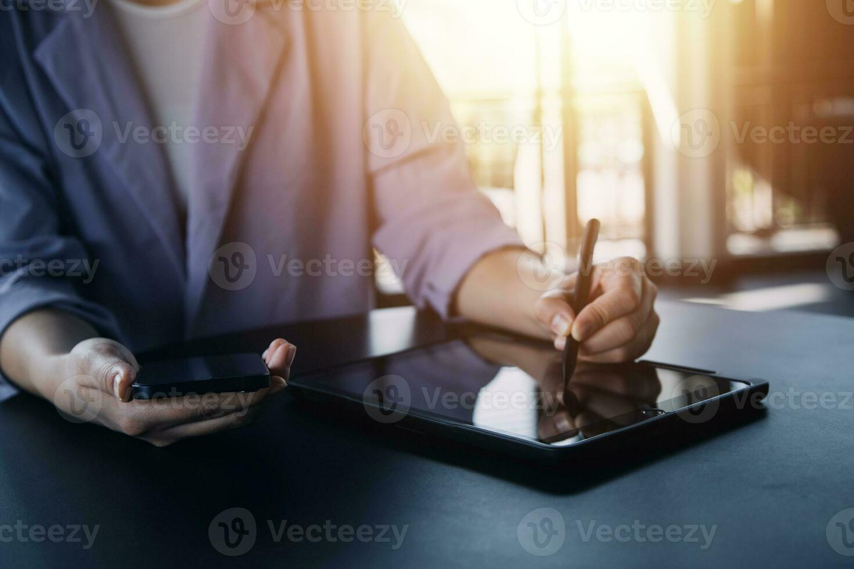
<question>What's the distance between point (420,177) and the stylus pen near (580,294)? I need it in millimeters. Leave out the unit.</question>
<answer>314</answer>
<question>Which has the larger distance to the camera, point (420,177) or the stylus pen near (580,294)?</question>
<answer>point (420,177)</answer>
<question>depth of point (167,120)
I need it in millimeters. Leave out the unit.</question>
<answer>973</answer>
<question>i need the depth for point (255,62)
I need it in millimeters. Leave out the unit.</question>
<answer>963</answer>
<question>Estimate the distance from the camera to point (162,13). I need it in millimeters. Leave out the unit.</question>
<answer>973</answer>
